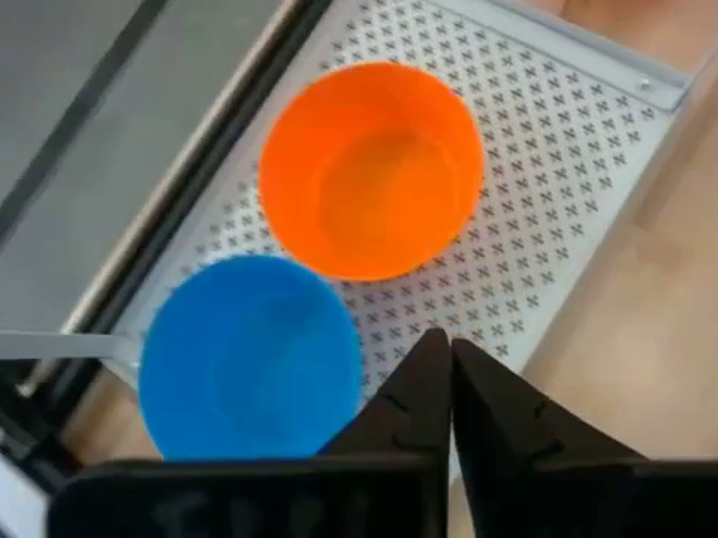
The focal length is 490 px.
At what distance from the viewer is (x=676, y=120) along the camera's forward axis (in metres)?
0.26

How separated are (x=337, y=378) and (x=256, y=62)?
206mm

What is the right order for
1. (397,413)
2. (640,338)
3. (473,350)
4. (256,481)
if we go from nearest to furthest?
(256,481)
(397,413)
(473,350)
(640,338)

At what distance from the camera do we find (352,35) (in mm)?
319

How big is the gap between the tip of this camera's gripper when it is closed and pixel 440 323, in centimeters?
16.7

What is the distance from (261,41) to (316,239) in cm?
13.9

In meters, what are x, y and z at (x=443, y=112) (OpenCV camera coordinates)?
(0.047, -0.087, 0.266)

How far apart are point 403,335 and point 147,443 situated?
17.3 centimetres

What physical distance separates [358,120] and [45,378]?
0.822 feet

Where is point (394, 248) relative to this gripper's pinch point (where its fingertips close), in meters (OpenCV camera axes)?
(0.001, -0.032, 0.177)

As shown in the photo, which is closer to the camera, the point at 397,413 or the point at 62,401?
the point at 397,413

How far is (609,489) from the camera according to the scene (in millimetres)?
39

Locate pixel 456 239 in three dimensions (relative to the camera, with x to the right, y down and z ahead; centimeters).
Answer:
(5.7, -1.7, 27.8)

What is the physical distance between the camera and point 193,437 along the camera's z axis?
0.27 metres

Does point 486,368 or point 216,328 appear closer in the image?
point 486,368

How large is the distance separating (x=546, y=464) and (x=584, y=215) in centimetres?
23.8

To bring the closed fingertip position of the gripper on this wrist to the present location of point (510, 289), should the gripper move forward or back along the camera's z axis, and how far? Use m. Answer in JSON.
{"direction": "forward", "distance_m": 0.158}

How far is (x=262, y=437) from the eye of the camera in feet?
0.94

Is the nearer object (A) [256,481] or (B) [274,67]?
(A) [256,481]

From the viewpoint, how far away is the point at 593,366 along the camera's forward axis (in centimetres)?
24.9

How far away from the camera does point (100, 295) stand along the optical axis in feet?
1.04

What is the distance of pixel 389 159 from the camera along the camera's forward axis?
0.29 meters

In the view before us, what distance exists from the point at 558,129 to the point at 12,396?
360 millimetres

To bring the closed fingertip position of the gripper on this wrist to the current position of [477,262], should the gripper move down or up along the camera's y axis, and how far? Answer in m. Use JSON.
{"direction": "up", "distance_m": 0.024}

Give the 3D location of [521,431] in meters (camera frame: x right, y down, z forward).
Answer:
(0.022, 0.022, 0.063)

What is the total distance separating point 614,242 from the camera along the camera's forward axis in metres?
0.26

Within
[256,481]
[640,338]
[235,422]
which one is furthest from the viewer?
[235,422]
